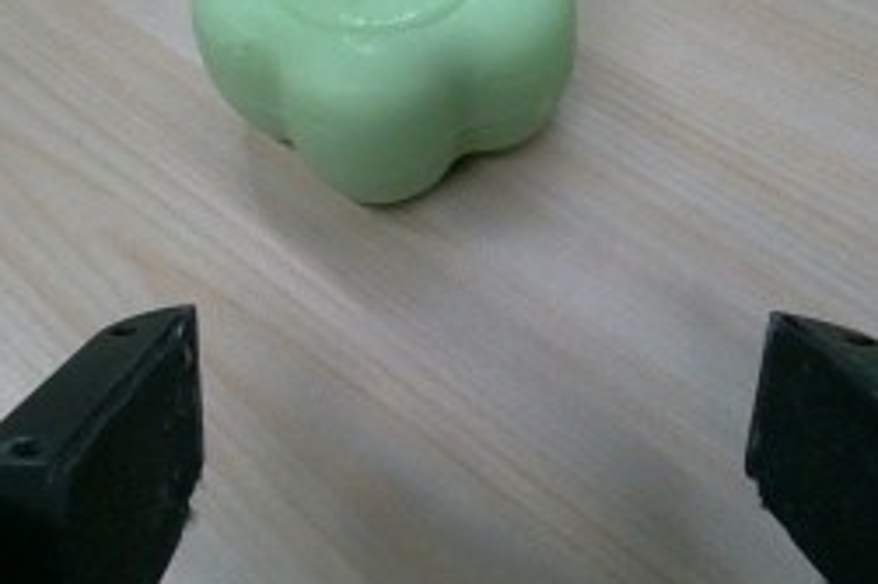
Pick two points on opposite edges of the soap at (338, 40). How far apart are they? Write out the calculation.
Real span ≈ 6.1 cm
Edge pixels: (197, 40), (575, 40)
Span in the image = 575 - 197 = 378 px
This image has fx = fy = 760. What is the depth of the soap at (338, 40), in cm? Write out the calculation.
Distance from the camera = focal length × real span / span in the image = 760 × 6.1 / 378 = 12.3 cm
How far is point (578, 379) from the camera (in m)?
0.130
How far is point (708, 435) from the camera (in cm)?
12.4
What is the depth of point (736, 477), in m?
0.122
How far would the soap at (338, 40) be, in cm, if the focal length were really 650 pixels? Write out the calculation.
Distance from the camera = focal length × real span / span in the image = 650 × 6.1 / 378 = 10.5 cm
